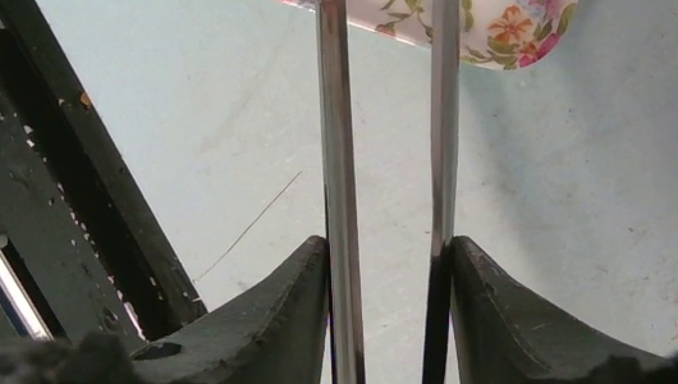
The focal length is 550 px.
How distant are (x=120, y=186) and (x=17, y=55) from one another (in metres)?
0.08

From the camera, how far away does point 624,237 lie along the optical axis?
0.703 ft

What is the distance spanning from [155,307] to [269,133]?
0.353ft

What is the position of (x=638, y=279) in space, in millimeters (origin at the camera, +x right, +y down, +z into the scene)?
(124, 36, 217)

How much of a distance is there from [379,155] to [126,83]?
11.7cm

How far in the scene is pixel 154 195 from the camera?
259mm

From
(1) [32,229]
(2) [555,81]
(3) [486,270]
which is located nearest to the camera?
(3) [486,270]

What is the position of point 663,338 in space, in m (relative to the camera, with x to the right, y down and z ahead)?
(0.136, 0.062, 0.219)

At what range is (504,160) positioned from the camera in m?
0.22

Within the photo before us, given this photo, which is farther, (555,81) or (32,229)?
(32,229)

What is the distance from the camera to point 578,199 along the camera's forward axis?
0.21 meters

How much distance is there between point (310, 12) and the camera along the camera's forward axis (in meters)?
0.23

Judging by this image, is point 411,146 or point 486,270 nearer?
point 486,270

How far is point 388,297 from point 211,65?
12.6 centimetres

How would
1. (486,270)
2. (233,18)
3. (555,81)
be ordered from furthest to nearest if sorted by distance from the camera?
(233,18) → (555,81) → (486,270)

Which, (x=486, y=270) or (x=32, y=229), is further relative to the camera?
(x=32, y=229)

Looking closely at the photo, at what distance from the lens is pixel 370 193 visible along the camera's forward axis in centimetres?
23.5

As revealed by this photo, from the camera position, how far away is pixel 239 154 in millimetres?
245

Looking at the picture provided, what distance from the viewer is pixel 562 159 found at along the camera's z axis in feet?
0.70

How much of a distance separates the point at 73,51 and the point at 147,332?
134 millimetres

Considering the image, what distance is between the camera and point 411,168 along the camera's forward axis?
229mm

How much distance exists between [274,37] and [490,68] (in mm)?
91

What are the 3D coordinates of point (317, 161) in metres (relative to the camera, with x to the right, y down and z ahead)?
(-0.008, -0.013, 0.238)
